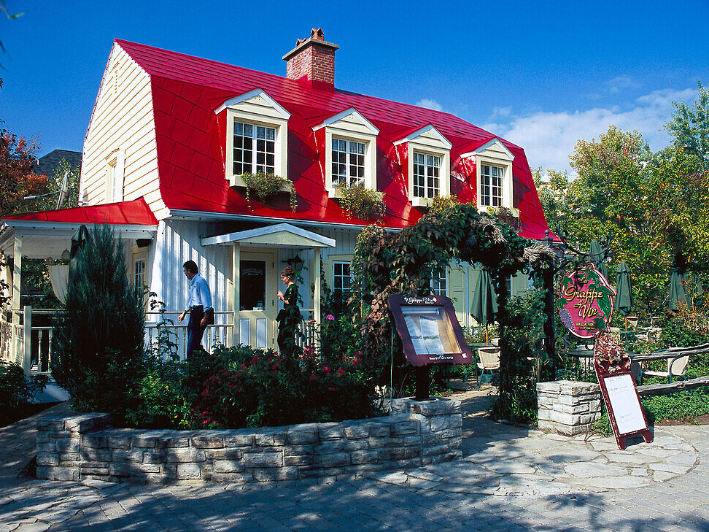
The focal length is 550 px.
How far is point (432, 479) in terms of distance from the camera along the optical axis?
5094mm

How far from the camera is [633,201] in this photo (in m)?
15.7

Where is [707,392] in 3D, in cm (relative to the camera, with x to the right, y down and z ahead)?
(573, 206, 872)

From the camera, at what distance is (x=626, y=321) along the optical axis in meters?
14.4

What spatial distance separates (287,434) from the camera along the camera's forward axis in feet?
16.9

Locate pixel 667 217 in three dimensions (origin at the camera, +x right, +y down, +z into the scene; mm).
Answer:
(8726, -1363, 15007)

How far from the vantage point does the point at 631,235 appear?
598 inches

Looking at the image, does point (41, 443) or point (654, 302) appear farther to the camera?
point (654, 302)

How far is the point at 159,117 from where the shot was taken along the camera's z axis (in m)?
10.9

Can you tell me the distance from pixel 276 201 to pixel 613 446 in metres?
7.83

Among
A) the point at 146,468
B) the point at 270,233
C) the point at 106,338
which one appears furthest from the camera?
the point at 270,233

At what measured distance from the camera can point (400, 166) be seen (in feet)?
45.7

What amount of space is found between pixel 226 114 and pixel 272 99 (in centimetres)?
107

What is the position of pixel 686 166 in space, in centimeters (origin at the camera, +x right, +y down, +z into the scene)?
(960, -288, 1560)

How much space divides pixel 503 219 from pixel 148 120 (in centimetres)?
923

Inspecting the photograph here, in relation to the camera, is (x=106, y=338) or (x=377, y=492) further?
(x=106, y=338)

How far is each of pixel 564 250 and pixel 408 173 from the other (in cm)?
688

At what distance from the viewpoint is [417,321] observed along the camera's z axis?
20.0 feet

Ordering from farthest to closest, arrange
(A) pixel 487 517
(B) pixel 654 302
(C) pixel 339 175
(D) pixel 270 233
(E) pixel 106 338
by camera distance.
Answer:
(B) pixel 654 302
(C) pixel 339 175
(D) pixel 270 233
(E) pixel 106 338
(A) pixel 487 517

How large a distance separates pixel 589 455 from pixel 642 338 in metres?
8.12

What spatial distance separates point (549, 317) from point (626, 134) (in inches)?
1224

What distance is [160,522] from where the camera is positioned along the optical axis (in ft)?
13.5

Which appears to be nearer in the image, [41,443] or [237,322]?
[41,443]
